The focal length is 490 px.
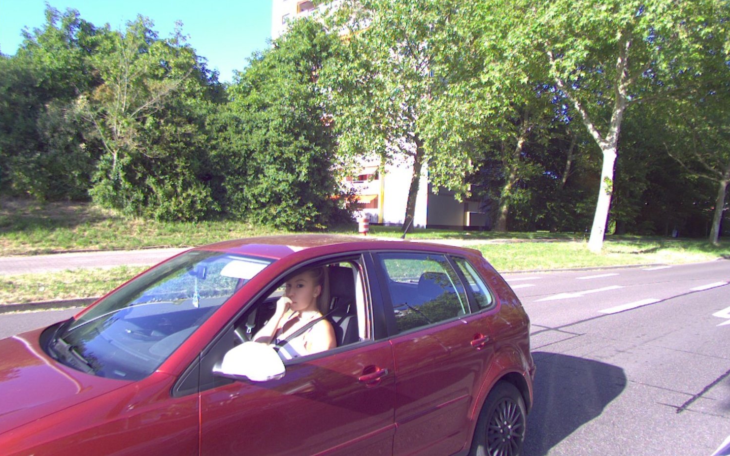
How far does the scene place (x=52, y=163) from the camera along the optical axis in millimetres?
18134

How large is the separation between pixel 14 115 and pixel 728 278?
26413 millimetres

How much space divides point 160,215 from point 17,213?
16.1ft

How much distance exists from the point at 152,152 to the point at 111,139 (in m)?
3.32

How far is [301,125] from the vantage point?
75.5 feet

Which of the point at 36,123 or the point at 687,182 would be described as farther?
the point at 687,182

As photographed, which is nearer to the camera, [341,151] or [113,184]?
[113,184]

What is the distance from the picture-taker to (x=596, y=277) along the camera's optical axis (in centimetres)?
1564

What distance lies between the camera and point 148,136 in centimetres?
1906

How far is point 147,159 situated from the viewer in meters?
19.6

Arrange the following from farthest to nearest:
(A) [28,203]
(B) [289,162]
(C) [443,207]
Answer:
(C) [443,207] > (B) [289,162] > (A) [28,203]

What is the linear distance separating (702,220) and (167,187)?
68.2 m

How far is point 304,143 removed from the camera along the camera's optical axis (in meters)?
22.7

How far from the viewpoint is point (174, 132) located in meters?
19.2

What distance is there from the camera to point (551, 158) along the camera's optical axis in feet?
137

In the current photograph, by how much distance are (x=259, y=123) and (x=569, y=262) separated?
14509mm

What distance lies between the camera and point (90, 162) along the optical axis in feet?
62.4

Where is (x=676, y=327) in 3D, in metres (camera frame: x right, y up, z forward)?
(4.85, -1.49, 8.14)

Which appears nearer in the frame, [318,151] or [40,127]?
[40,127]

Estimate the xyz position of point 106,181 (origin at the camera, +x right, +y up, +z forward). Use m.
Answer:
(-10.09, 1.72, 18.20)

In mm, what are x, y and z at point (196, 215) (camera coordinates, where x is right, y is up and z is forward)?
(-7064, 481, 19839)

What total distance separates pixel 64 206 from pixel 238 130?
815 cm

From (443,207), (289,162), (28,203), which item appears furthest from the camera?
(443,207)
